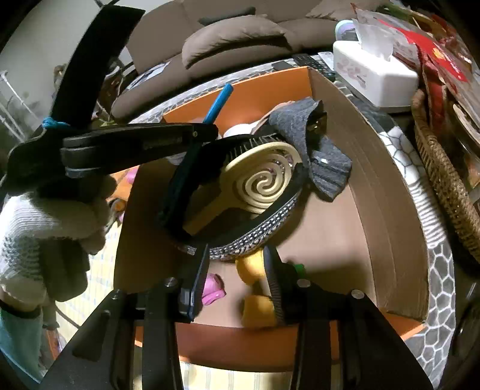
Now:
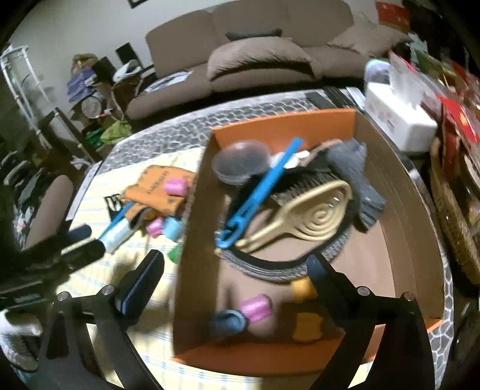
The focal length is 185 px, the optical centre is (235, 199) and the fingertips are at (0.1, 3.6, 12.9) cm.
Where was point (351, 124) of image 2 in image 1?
[307, 82]
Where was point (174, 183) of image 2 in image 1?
[134, 173]
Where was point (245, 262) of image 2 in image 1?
[183, 242]
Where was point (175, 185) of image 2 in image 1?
[135, 174]
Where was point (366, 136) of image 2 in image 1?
[324, 93]
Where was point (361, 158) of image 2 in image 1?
[304, 114]
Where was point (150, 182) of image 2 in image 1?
[119, 175]
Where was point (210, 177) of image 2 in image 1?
[160, 162]
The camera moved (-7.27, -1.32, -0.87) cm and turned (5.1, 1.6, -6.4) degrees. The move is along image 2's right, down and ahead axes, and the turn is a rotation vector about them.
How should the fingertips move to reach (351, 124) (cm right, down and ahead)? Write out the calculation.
Match in image 1: (307, 82)
Lens distortion: too large to triangulate
Estimated depth ≈ 23.6 cm
Right of the camera ≈ 18.5 cm
Down from the camera ≈ -12.0 cm
From the fingertips = (right, down, depth) - fingertips = (18.5, -12.0, 23.6) - (0.1, 3.6, 12.9) = (18.4, -15.6, 10.7) cm
Is that point where the fingertips would close? no
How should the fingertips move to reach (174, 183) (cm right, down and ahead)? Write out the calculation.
Match in image 1: (134, 173)
Lens distortion: too large to triangulate
Estimated depth ≈ 27.4 cm
Right of the camera ≈ -9.4 cm
Down from the camera ≈ -2.4 cm
From the fingertips = (right, down, depth) - fingertips = (-9.4, -2.4, 27.4) - (0.1, 3.6, 12.9) = (-9.5, -6.0, 14.5) cm
Is that point where the fingertips would close? no
